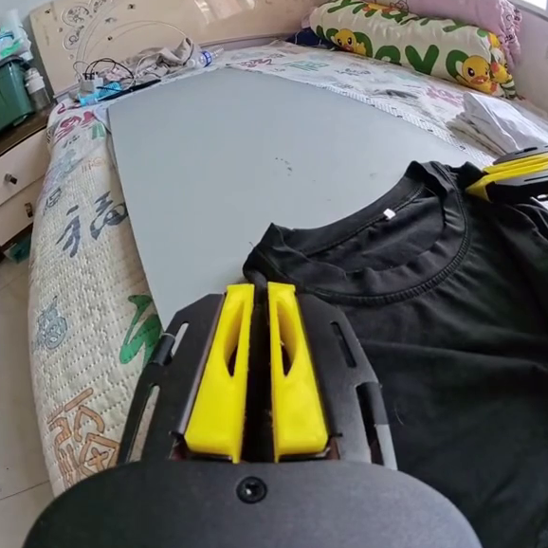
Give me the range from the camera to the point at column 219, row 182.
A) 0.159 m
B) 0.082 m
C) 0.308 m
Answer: C) 0.308 m
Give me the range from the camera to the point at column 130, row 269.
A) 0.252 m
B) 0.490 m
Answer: A) 0.252 m
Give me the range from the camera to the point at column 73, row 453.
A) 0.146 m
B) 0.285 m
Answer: A) 0.146 m
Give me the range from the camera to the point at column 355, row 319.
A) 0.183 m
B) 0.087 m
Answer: A) 0.183 m
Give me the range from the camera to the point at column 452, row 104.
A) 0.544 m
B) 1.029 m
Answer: A) 0.544 m
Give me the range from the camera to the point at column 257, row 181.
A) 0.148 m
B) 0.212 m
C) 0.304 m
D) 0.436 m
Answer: C) 0.304 m
